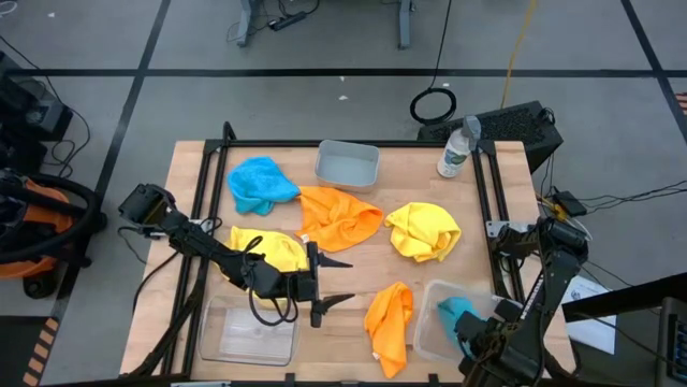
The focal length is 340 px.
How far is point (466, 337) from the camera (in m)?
0.716
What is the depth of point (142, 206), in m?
0.668
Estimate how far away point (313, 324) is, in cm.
71.5
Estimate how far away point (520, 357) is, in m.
0.550
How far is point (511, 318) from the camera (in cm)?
72.3
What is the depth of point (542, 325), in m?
0.565
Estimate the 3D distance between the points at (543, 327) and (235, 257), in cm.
59.3
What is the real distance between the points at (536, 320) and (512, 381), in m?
0.118
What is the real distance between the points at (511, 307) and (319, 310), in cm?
41.0
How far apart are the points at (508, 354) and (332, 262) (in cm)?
36.4
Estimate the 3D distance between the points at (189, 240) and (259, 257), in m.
0.144
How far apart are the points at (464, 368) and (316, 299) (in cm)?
34.6
